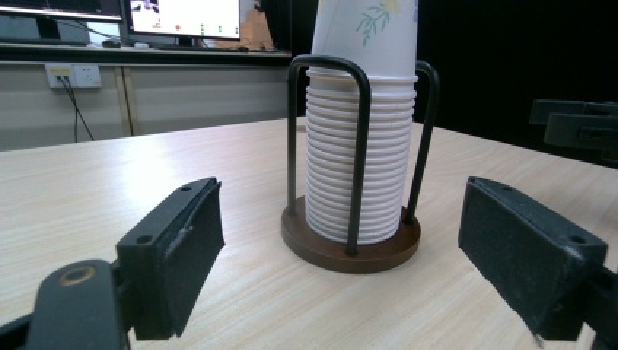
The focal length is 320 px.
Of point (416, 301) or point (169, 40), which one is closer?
point (416, 301)

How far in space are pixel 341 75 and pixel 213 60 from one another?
146.6 cm

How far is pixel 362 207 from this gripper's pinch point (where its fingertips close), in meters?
0.10

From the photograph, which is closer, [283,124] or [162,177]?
[162,177]

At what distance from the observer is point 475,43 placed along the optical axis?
795 millimetres

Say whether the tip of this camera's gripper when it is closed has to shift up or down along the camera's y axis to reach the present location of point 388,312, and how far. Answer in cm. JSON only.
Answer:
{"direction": "down", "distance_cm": 6.9}

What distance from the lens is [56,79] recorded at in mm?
1208

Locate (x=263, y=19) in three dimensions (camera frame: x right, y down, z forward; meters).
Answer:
(-0.320, -1.073, 2.170)

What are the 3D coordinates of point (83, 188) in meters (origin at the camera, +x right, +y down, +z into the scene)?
(-0.213, 0.013, 0.297)

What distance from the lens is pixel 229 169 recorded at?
0.36 m

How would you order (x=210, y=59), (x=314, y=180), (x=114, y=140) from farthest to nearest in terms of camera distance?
(x=210, y=59) → (x=114, y=140) → (x=314, y=180)

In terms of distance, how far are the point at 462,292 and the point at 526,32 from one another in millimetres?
752

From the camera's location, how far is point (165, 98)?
1.49 m

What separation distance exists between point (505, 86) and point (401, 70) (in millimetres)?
716

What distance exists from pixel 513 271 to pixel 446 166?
14.28 inches

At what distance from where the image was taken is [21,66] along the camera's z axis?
45.25 inches

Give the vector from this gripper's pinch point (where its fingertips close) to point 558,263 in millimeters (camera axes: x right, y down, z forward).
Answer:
(37, 9, -55)

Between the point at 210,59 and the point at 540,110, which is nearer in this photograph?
the point at 540,110

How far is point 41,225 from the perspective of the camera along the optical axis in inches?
9.35

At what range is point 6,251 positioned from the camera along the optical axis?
0.21 metres

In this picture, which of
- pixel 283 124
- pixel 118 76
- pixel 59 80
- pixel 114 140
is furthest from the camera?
pixel 118 76

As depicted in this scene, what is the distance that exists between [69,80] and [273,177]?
1319 mm

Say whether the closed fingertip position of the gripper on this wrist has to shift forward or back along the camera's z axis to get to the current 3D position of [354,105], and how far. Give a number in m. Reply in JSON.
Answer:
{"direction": "forward", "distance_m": 0.068}

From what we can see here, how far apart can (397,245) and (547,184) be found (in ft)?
0.87

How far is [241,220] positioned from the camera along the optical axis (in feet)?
0.85

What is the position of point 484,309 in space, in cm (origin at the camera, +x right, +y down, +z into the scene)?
(10.1, 7.8, 18.1)

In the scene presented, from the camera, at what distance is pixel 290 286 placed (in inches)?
7.55
